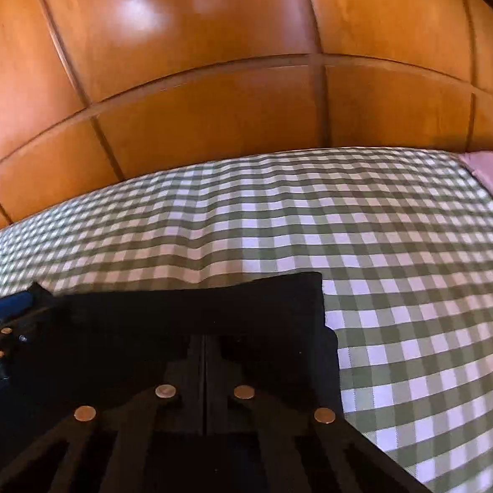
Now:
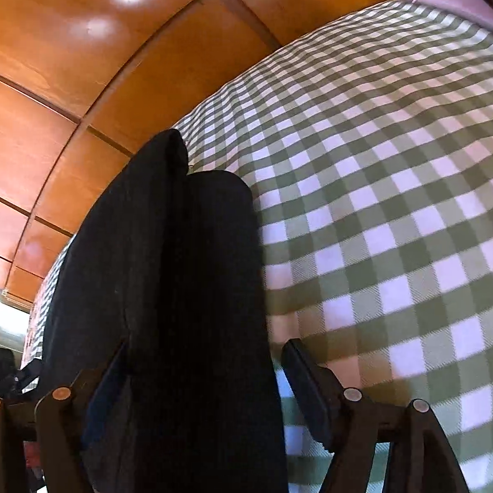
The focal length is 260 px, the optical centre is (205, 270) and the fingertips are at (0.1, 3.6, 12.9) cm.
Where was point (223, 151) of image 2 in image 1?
[271, 252]
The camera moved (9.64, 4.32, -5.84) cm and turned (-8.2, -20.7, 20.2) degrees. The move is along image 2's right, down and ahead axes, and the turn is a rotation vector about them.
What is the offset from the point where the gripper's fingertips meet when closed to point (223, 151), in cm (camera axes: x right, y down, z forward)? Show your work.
Same point in image 1: (271, 252)
Lens distortion: small
With the camera's turn undone = (271, 252) rotated by (8.2, 20.7, -20.2) degrees = (368, 162)
Disparity in x = 368 - 223 = 145 px
Pixels from centre = 368 - 205 = 163 px
Depth = (focal length * move right - pixels from centre * move ahead) / disparity = (260 * 9.64 - 163 * (-5.84)) / 145 = (2506.4 - (-951.92)) / 145 = 3458.32 / 145 = 23.9 cm
Right of the camera ≈ 1.8 cm
Down from the camera ≈ -11.9 cm
From the fingertips = (right, down, depth) - fingertips = (1.8, -11.9, 23.9) - (0.1, 3.6, 12.9) = (1.7, -15.5, 11.0) cm
If I closed now, would that point be between the fingertips? no
